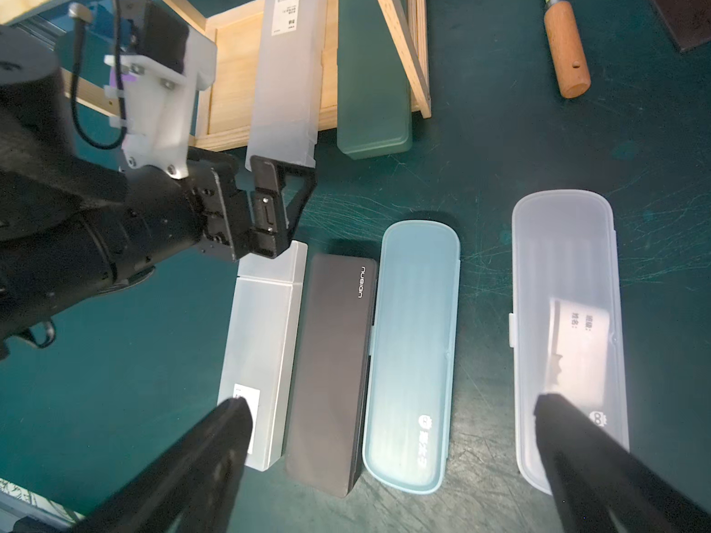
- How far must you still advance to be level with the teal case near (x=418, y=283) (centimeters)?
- 18 centimeters
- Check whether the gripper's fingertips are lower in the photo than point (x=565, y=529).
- no
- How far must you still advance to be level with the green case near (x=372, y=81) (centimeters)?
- 26 centimeters
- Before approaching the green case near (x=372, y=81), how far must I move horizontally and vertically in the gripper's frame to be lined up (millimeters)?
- left 15 millimeters; up 88 millimeters
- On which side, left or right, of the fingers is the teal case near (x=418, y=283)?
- right
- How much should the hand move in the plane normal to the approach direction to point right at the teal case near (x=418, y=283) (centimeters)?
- right 3 centimeters; down 7 centimeters
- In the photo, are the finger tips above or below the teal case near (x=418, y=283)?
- below
